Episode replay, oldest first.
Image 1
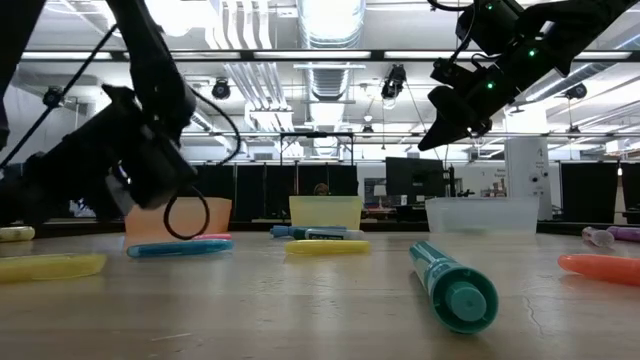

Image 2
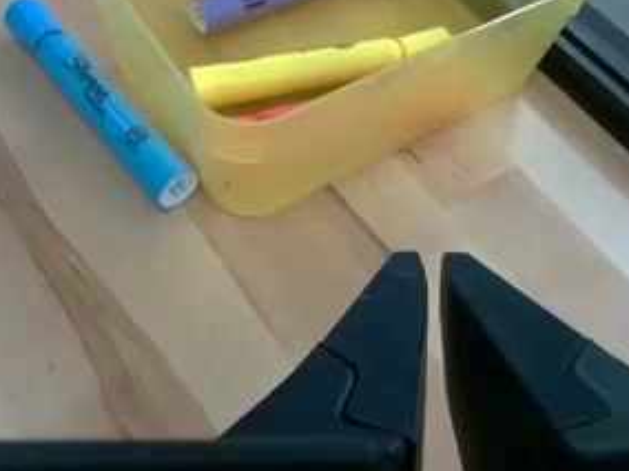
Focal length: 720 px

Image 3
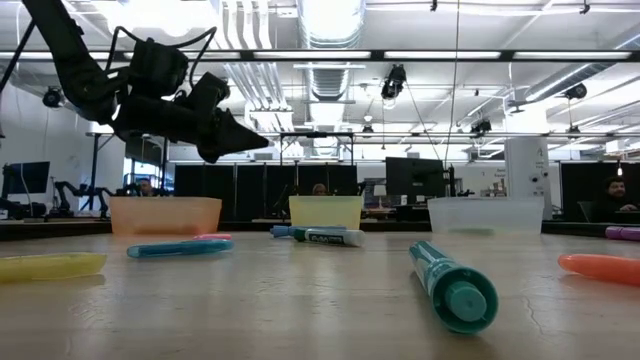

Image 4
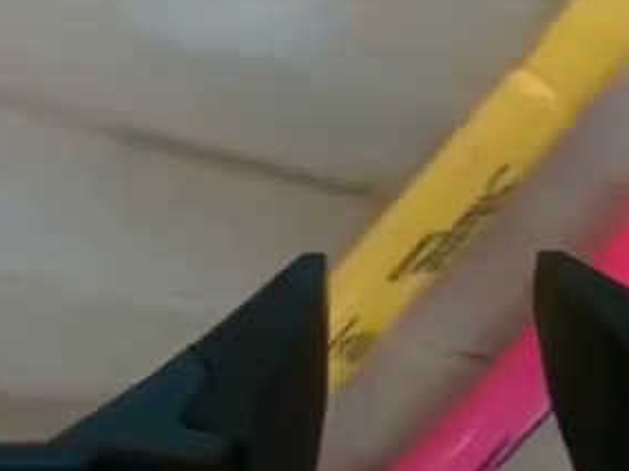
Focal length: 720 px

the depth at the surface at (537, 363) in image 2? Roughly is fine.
About 7 centimeters.

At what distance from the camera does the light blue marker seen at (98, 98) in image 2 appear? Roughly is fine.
It's 28 centimeters away.

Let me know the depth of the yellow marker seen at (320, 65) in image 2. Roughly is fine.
I'd estimate 31 centimeters.

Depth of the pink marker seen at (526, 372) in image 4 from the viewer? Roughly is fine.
16 centimeters from the camera.

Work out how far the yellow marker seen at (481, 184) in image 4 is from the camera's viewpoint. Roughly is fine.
Maybe 14 centimeters.

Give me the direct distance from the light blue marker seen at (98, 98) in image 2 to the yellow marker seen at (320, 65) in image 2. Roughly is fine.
Around 9 centimeters.

